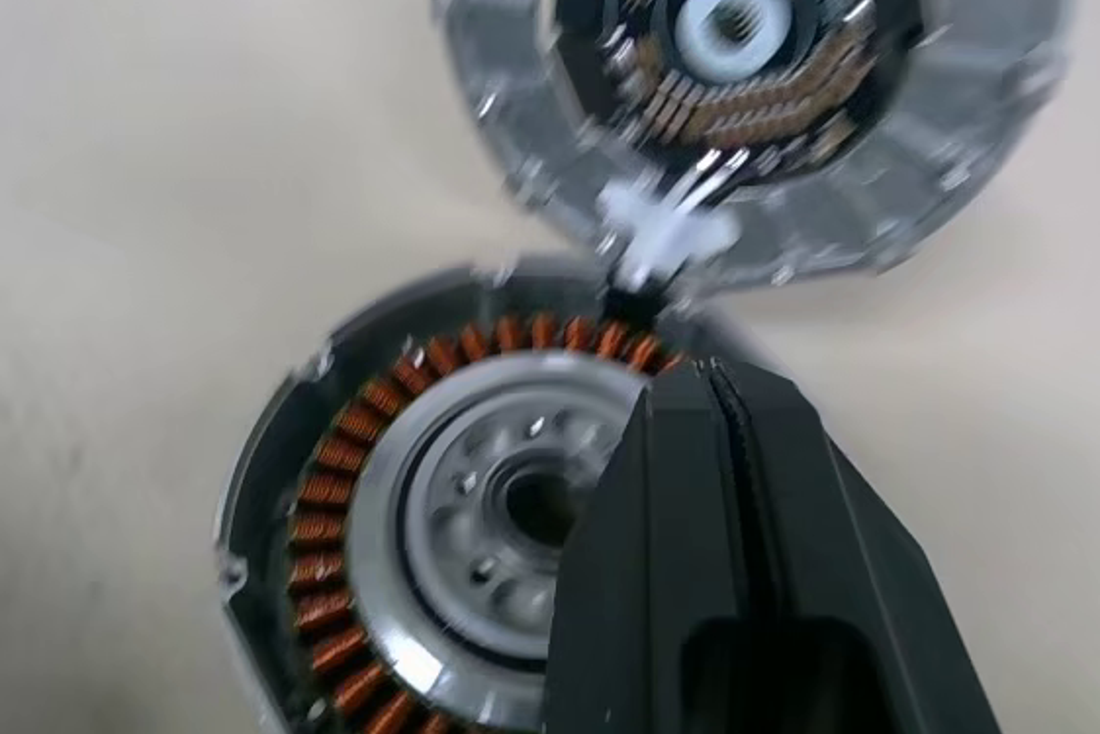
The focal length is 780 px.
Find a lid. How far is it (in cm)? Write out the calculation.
Position in the image: (750, 55)
Opposite edges: (453, 58), (1063, 58)
Apparent span = 1063 - 453 = 610 px
Real span ≈ 9.3 cm
Depth = focal length × real span / apparent span = 780 × 9.3 / 610 = 11.9 cm
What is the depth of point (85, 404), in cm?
14.5
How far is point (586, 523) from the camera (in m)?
0.071
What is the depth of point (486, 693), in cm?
10.5
